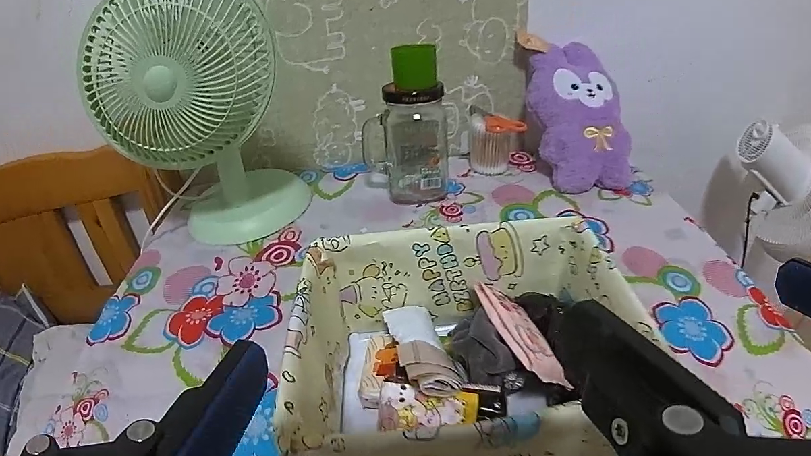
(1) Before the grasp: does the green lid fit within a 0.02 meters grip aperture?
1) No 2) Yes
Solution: 1
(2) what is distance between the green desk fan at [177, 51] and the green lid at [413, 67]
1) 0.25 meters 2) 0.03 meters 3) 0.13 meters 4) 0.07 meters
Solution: 1
